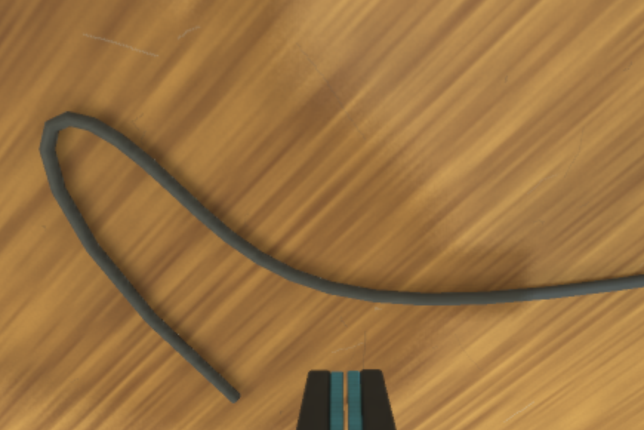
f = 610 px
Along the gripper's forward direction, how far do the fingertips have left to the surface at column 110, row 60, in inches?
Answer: 1.5
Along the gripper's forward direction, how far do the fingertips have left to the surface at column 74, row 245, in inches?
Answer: 1.5
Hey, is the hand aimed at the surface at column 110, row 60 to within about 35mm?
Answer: no
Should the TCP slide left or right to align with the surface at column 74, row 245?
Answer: left
